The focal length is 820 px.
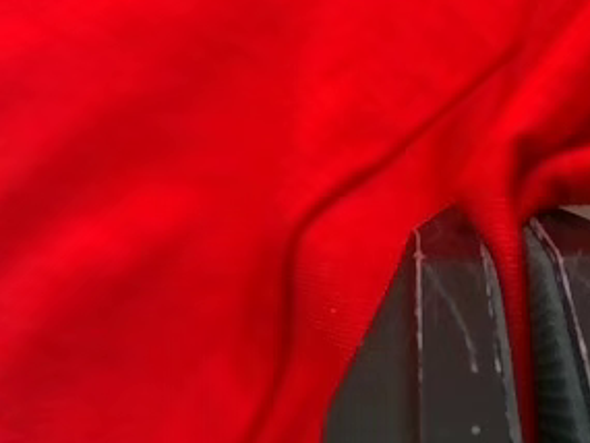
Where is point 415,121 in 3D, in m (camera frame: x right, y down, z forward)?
(0.016, -0.013, 0.108)

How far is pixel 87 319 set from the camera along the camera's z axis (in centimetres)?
12.1

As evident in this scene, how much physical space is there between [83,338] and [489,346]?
0.071m

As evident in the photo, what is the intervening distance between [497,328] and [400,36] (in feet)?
0.187

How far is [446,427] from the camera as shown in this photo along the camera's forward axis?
0.061 meters

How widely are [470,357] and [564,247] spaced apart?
1.7 centimetres

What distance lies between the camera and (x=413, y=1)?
113mm

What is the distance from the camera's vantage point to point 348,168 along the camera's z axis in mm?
109

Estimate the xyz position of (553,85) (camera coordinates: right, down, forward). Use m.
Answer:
(0.029, -0.015, 0.088)

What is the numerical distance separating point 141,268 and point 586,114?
0.066 meters

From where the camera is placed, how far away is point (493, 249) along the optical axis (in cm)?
7.9

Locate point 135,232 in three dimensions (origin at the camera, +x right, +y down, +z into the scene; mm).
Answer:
(-23, 1, 123)

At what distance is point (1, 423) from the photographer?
0.120m

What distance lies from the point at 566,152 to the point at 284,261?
4.1 centimetres

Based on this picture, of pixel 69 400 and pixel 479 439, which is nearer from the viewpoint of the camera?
pixel 479 439

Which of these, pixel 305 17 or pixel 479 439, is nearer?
pixel 479 439

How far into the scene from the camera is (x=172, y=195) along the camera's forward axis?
12.3 centimetres

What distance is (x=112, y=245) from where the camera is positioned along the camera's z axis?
4.83 inches

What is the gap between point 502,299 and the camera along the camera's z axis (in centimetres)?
7.1
